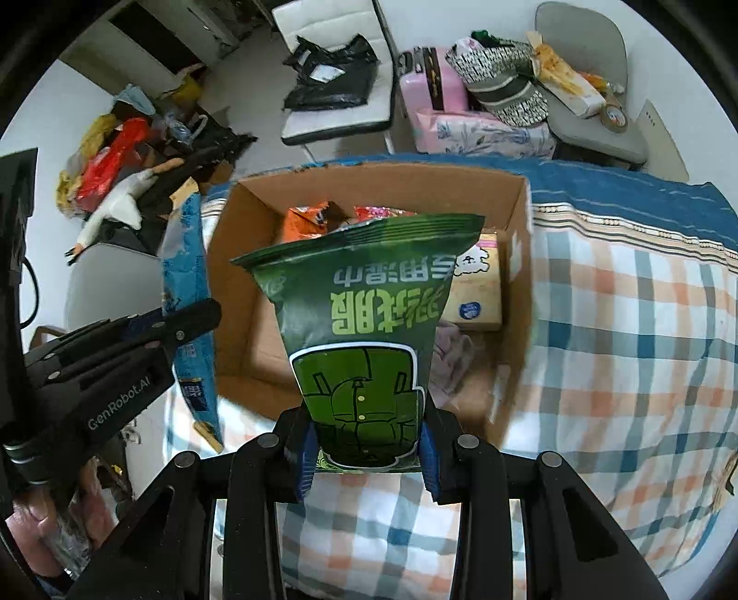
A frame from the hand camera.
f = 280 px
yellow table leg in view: No
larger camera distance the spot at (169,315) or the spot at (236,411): The spot at (236,411)
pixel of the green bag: (360,314)
